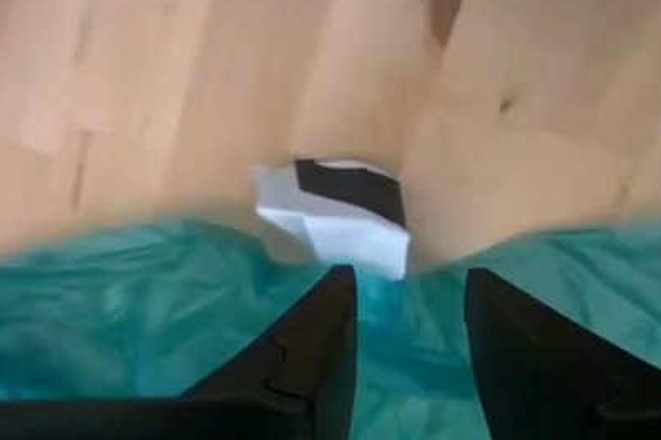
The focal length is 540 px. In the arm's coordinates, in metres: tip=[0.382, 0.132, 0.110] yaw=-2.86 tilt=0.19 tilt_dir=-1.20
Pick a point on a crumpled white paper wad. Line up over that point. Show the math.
Crumpled white paper wad: at (336, 213)
Spot straight below the gripper: (405, 223)
Offset right in the picture ~ -0.023 m
Offset up in the picture ~ 0.004 m
Picture right, in the arm's axes = (cos(yaw), sin(yaw)) = (cos(-2.86), sin(-2.86)) = (-0.961, -0.278)
Picture up, in the arm's axes = (-sin(yaw), cos(yaw)) = (0.278, -0.961)
Move = offset right * picture right + offset up * picture up = -0.023 * (-0.961, -0.278) + 0.004 * (0.278, -0.961) = (0.023, 0.003) m
Target = tip + move = (0.382, 0.132) + (0.023, 0.003) = (0.405, 0.135) m
Distance to move = sqrt(0.023**2 + 0.003**2) = 0.023 m
Lined up already (within 0.02 m)? 0.023 >= 0.02, so no
